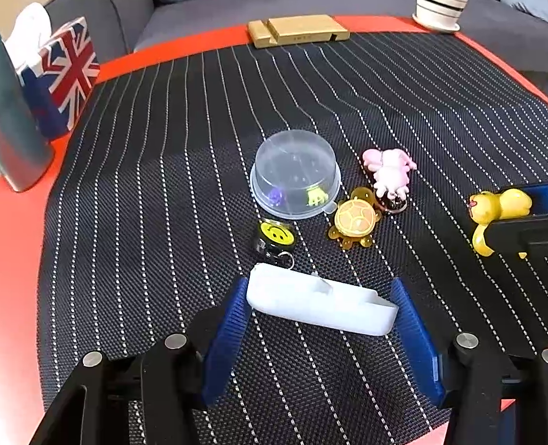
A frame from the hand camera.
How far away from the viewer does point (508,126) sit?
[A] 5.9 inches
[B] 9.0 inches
[B] 9.0 inches
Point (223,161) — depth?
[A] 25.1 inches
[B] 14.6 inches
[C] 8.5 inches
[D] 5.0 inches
[C] 8.5 inches
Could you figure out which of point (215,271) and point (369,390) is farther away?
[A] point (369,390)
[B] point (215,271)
[B] point (215,271)
